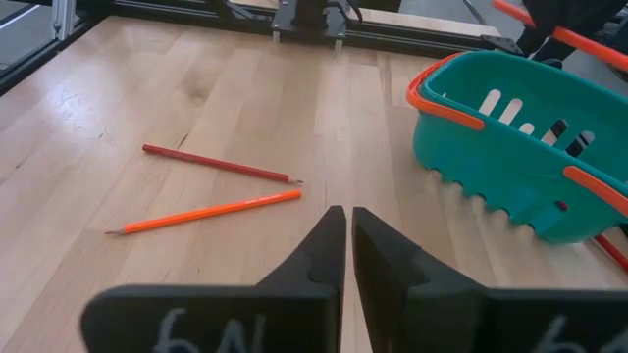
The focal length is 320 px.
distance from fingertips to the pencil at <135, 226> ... 24 centimetres
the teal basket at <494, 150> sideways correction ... right by 15 centimetres
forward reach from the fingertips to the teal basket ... 18 centimetres
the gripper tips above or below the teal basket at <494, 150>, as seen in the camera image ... below
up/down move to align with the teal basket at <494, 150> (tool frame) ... down by 2 centimetres
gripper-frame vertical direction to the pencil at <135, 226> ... down
